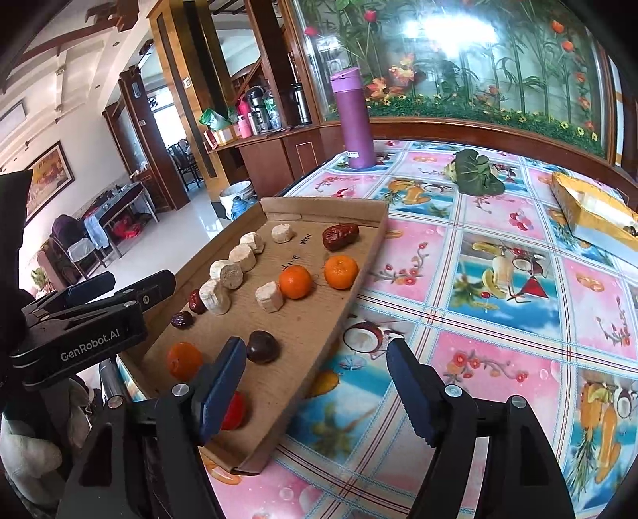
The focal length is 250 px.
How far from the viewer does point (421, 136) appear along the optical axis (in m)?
1.02

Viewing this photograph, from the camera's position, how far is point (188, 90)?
138.7 cm

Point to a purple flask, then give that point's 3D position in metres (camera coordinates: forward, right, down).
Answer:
(355, 120), at (0.408, 0.079, -0.305)

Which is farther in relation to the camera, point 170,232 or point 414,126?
point 170,232

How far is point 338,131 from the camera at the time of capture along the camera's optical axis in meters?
1.25

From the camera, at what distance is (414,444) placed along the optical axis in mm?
119

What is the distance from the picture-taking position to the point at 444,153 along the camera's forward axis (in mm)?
442

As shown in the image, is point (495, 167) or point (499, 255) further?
point (495, 167)

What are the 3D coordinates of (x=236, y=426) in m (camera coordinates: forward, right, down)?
(0.145, -0.057, 0.108)

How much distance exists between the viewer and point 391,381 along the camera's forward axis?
0.16 meters

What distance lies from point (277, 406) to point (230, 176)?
2.15 metres

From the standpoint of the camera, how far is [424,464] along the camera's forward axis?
0.11 metres

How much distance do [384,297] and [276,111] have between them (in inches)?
64.54

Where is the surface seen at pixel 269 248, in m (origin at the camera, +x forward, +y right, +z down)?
(0.312, -0.060, -0.035)

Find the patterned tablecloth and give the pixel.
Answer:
(518,319)

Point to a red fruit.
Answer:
(233,411)

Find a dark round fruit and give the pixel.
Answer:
(262, 346)

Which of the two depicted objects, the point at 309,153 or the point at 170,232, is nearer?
the point at 309,153

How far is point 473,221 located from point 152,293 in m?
0.34

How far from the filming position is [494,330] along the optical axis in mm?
160

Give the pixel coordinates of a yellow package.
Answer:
(590, 208)

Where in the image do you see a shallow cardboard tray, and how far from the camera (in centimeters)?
(315, 359), 14.9 centimeters

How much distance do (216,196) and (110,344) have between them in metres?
2.40
